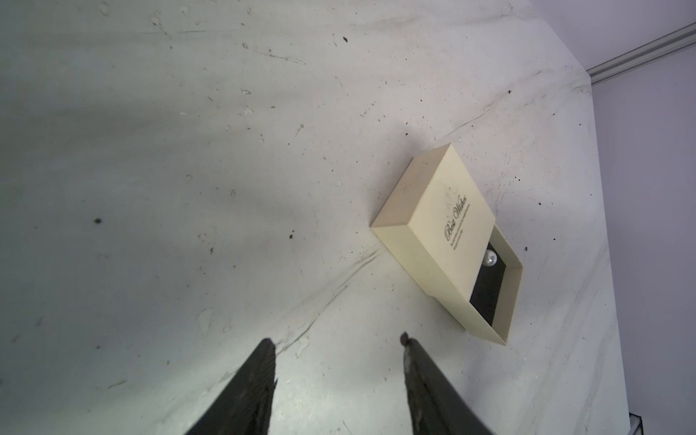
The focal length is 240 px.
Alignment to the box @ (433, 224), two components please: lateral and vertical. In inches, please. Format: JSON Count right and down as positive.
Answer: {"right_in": 2.4, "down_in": -0.4}
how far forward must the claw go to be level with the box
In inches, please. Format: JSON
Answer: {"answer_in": 3.2}
